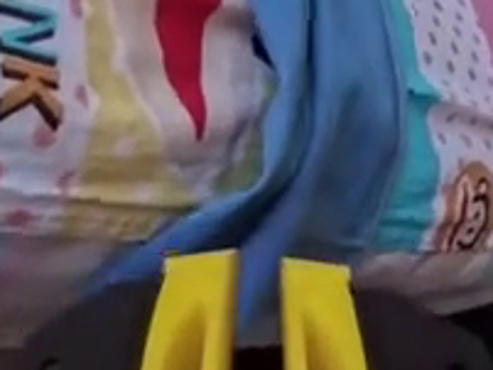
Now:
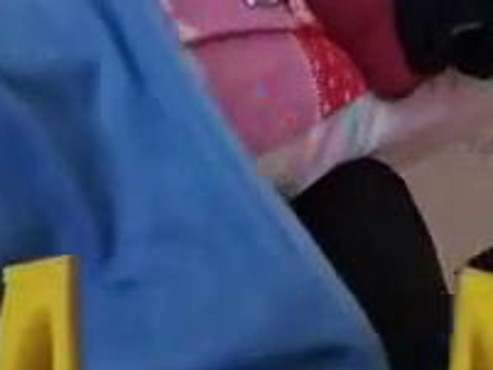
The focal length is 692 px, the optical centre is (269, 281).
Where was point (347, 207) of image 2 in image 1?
out of view
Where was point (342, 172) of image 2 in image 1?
out of view
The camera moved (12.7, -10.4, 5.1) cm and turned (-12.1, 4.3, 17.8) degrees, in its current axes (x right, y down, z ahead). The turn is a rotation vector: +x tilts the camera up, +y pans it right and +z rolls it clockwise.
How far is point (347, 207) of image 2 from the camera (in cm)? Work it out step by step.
Same point in image 1: out of view, so can't triangulate
Depth ≈ 52.9 cm
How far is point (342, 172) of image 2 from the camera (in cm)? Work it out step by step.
Same point in image 1: out of view, so can't triangulate
Depth ≈ 54.4 cm
